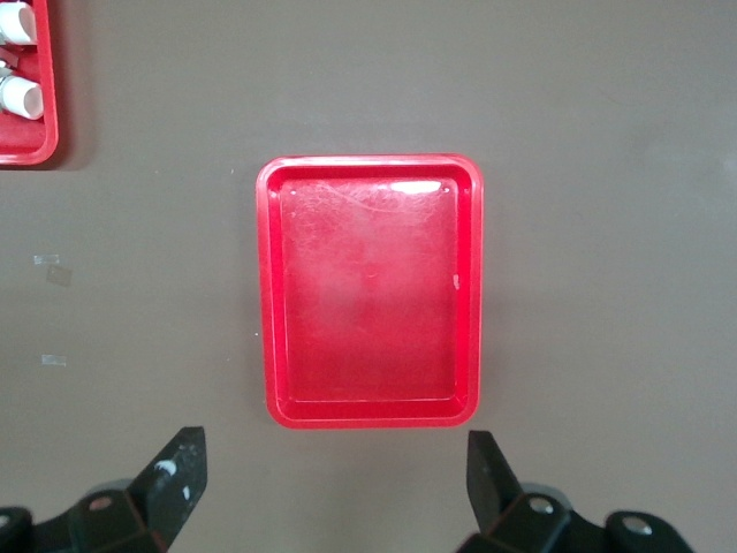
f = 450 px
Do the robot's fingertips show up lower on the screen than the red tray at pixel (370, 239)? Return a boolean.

true

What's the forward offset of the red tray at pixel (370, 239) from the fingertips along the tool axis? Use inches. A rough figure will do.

approximately 16in

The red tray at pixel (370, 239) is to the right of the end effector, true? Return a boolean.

true

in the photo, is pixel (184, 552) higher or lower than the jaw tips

lower

